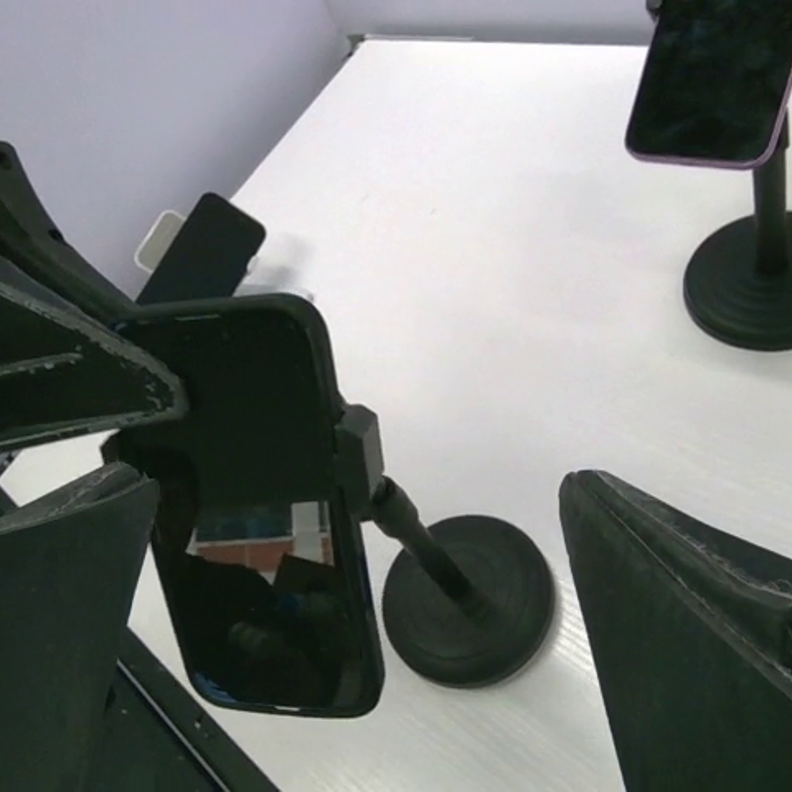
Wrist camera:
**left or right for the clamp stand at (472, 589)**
right

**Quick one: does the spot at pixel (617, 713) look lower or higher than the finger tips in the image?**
lower

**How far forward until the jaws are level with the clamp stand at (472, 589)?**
roughly 4 in

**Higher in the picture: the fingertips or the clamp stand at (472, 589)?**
the fingertips

